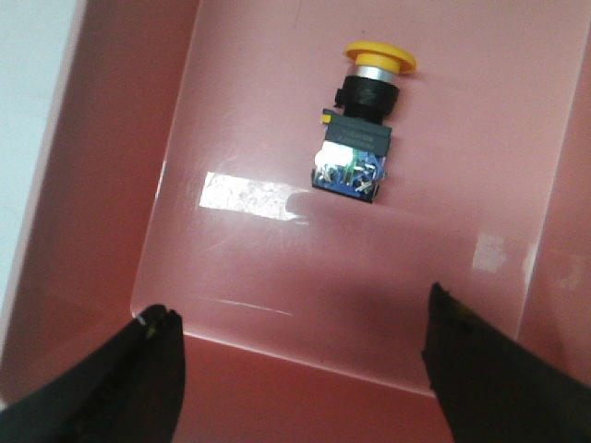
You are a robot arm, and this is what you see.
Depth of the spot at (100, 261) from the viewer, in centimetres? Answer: The spot at (100, 261) sits about 22.2 centimeters away.
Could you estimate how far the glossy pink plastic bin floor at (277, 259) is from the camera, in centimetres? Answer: Roughly 26.0 centimeters.
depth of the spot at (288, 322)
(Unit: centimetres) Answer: It's about 25.9 centimeters away.
